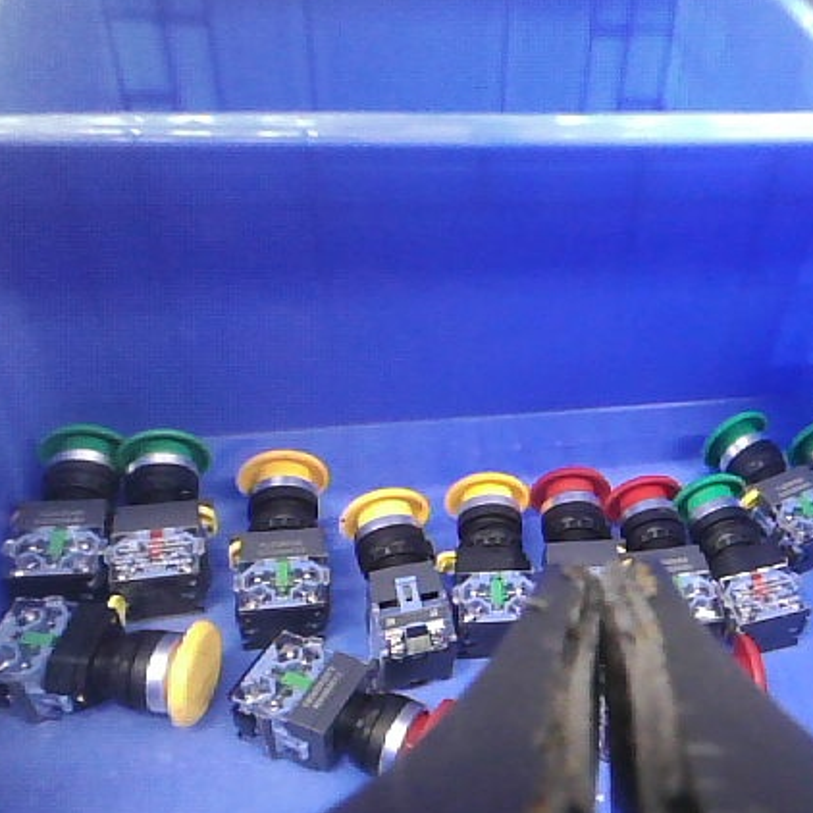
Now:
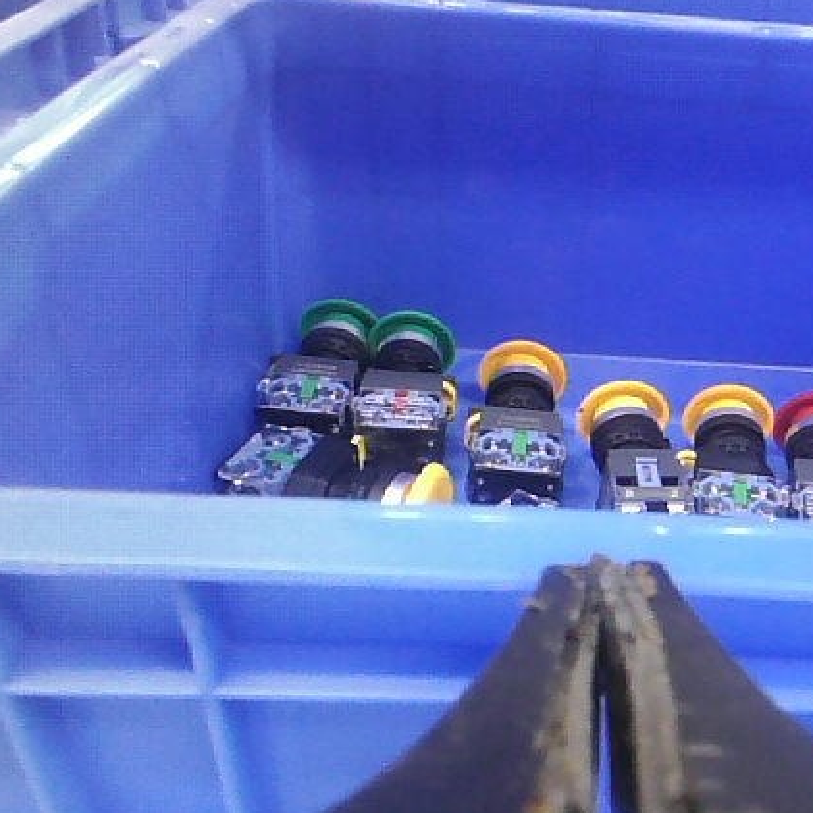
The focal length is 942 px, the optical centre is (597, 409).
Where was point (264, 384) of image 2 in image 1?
[9, 545]
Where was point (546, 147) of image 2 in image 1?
[277, 253]
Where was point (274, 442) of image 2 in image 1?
[28, 618]
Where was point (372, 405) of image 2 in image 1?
[127, 554]
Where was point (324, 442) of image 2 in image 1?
[80, 611]
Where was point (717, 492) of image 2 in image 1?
[476, 594]
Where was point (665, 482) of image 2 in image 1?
[425, 599]
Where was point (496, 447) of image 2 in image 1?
[259, 582]
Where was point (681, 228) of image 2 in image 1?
[426, 310]
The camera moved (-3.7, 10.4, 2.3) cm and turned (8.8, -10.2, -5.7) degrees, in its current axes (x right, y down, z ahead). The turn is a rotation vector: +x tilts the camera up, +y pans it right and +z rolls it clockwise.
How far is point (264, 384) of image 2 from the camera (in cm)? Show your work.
In image 1: (9, 545)
Lens distortion: small
Corrected for the turn = (9, 545) rotated by (-8.8, 10.2, 5.7) degrees = (192, 630)
Parallax in y = 630 − 384 = 246 px
Pixels from centre = 630 − 409 = 221 px
Depth = (focal length × move down − pixels from centre × move ahead) / parallax = (942 × 10.4 − 221 × 2.3) / 246 = (9796.8 − 508.3) / 246 = 9288.5 / 246 = 37.8 cm
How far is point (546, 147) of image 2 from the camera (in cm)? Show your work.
In image 1: (277, 253)
Lens distortion: small
Corrected for the turn = (277, 253) rotated by (-8.8, 10.2, 5.7) degrees = (467, 381)
Parallax in y = 381 − 147 = 234 px
Pixels from centre = 381 − 409 = -28 px
Depth = (focal length × move down − pixels from centre × move ahead) / parallax = (942 × 10.4 − (-28) × 2.3) / 234 = (9796.8 − (-64.4)) / 234 = 9861.2 / 234 = 42.1 cm
